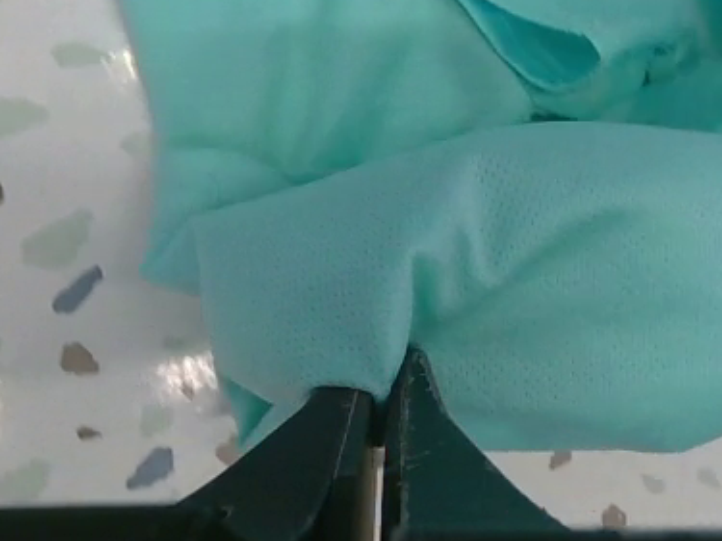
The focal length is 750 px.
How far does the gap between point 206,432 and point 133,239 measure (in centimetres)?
6.3

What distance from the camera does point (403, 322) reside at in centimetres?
13.4

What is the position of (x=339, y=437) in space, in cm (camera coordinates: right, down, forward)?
(-0.3, 2.1, 9.7)

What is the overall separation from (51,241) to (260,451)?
14.3 cm

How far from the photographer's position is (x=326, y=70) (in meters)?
0.226

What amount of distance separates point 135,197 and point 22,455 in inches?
3.10

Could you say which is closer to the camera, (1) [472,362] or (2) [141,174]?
(1) [472,362]

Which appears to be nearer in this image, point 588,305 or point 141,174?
point 588,305

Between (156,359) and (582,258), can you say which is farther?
(156,359)

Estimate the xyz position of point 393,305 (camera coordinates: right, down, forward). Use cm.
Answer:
(0.6, 0.6, 13.3)

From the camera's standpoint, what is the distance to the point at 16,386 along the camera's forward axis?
21.6 cm

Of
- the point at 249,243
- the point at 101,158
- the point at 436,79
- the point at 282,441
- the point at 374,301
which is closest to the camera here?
the point at 282,441

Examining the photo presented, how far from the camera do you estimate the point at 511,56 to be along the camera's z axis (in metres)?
0.238

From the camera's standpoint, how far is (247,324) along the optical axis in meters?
0.149

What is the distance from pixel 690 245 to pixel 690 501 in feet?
0.667

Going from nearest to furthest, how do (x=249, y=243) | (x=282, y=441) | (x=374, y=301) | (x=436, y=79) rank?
(x=282, y=441) → (x=374, y=301) → (x=249, y=243) → (x=436, y=79)

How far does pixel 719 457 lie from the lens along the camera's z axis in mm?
303

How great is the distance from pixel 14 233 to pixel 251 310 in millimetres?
96

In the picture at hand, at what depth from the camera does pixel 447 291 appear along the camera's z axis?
0.141 m

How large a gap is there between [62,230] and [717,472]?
0.265 metres

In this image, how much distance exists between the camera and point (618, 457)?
28.7 cm

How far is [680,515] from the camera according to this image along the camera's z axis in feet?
0.987

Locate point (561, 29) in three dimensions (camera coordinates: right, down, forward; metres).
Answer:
(0.065, -0.078, 0.235)
